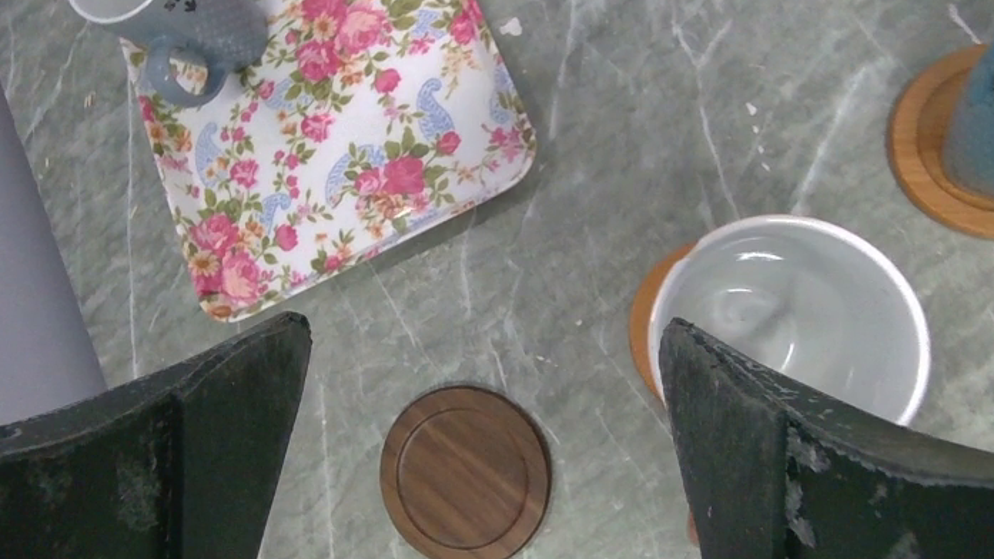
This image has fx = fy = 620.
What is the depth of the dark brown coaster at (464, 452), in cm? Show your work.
Real span ≈ 8.9 cm
Edges: (381, 477), (549, 477)
Apparent span = 549 − 381 = 168 px
Depth = focal length × real span / apparent span = 620 × 8.9 / 168 = 32.8 cm
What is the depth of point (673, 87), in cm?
31.8
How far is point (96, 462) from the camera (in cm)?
7.3
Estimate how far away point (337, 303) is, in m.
0.35
